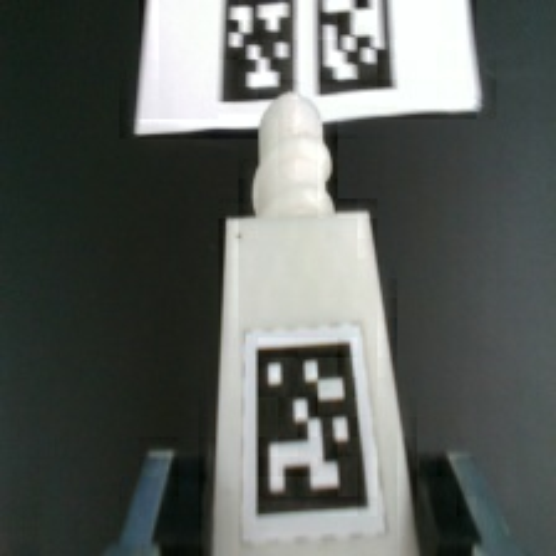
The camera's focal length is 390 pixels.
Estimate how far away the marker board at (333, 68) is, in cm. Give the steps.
Physical size ≈ 21.5 cm
Edge pixels: (140, 68), (477, 68)
Apparent size = 477 - 140 = 337 px
Depth = focal length · physical size / apparent size = 390 · 21.5 / 337 = 24.9 cm
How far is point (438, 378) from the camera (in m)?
0.21
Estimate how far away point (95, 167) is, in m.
0.24
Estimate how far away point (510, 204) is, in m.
0.23
